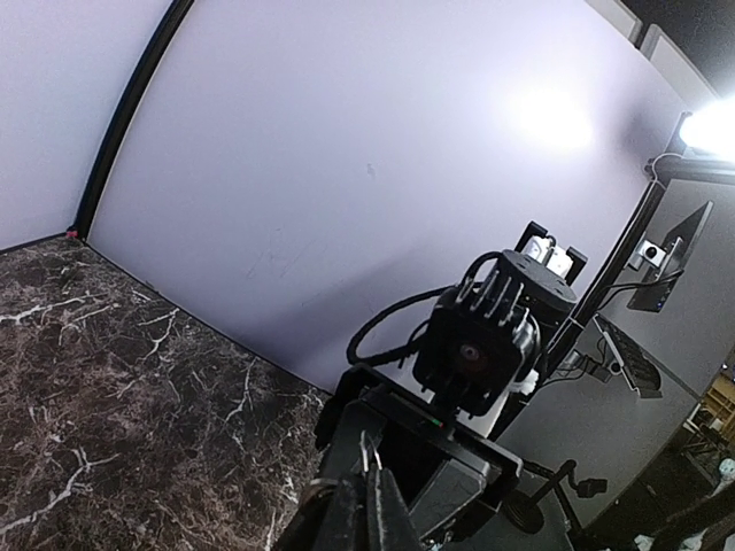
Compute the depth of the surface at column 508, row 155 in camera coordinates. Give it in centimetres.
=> 66 cm.
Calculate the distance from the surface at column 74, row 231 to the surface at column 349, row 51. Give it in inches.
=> approx 26 in
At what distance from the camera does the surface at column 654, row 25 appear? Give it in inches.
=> Looks like 24 in.
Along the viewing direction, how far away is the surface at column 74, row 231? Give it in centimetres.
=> It's 68 cm away.
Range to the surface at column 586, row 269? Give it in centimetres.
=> That's 70 cm.
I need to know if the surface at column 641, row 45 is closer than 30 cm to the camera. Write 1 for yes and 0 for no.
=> 0
